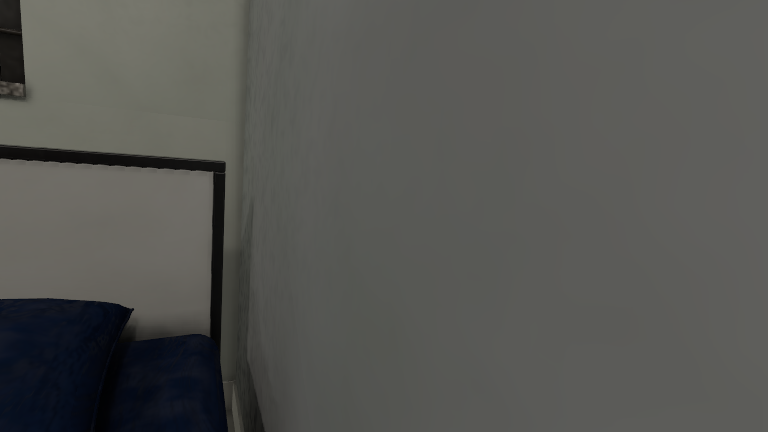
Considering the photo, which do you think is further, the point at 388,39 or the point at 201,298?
the point at 201,298

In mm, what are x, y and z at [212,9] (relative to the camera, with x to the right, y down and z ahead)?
(-393, -474, 838)

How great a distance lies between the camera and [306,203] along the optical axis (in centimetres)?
41.2

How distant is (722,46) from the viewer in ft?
0.29

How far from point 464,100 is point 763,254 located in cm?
12.0

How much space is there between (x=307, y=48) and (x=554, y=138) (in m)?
0.36

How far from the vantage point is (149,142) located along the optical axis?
83.5 centimetres

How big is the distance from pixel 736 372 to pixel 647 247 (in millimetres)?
34

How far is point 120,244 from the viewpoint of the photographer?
2.073 feet

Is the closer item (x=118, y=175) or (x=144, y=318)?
(x=118, y=175)

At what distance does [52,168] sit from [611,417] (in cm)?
75.8

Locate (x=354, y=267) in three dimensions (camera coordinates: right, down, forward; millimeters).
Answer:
(-23, 41, 288)

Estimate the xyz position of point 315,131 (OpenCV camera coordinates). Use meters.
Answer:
(-0.072, -0.089, 0.384)

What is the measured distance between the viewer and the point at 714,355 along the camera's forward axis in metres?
0.09

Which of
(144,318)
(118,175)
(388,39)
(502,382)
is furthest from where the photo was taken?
(144,318)

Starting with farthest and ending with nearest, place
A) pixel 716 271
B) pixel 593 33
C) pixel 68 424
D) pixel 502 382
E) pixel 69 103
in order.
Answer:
pixel 69 103, pixel 68 424, pixel 502 382, pixel 593 33, pixel 716 271

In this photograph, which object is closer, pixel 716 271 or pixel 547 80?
pixel 716 271

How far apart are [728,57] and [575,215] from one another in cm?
5.4

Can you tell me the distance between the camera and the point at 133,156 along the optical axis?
611 mm

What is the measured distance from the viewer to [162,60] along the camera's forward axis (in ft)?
2.67

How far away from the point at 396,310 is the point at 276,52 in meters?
0.50

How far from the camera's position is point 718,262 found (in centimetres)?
8.9

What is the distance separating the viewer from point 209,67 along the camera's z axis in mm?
858
